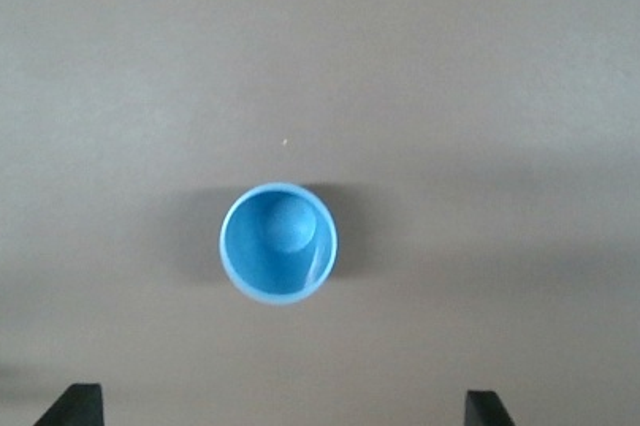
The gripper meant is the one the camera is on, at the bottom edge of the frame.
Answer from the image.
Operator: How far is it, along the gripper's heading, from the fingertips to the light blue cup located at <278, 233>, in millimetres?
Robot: 346 mm
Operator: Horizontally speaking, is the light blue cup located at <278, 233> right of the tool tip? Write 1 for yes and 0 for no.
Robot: 0
